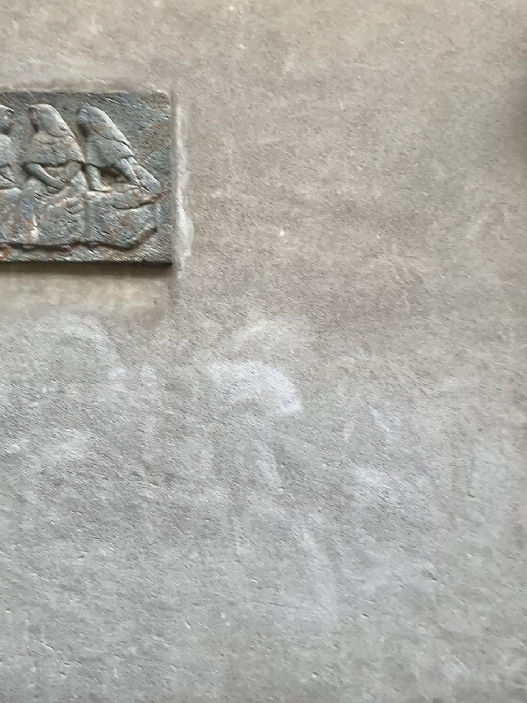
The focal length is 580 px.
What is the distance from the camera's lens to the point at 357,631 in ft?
6.50

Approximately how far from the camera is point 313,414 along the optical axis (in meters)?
2.02

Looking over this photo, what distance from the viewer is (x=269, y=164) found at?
2.06 m

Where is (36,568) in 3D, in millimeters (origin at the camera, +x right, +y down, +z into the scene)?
(-762, 755, 1965)

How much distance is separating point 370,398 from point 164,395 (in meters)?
0.71

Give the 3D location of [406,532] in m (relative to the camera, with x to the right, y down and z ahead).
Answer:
(0.50, 0.65, 2.02)

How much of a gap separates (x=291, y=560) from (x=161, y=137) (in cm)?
152

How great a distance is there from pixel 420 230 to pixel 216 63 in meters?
0.93

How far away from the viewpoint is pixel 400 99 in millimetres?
2086

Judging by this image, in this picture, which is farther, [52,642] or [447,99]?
[447,99]

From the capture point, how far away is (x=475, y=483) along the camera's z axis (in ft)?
6.64

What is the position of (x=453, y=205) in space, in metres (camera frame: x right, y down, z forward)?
(0.68, -0.49, 2.08)

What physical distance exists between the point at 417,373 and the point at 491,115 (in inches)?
37.9

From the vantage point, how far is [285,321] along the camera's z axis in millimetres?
2031

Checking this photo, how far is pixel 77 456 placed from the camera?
77.9 inches

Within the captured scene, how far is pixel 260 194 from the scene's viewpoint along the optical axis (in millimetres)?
2049

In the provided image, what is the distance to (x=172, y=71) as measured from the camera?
2049mm

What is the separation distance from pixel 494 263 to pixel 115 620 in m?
1.79

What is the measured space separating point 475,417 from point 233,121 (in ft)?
4.38
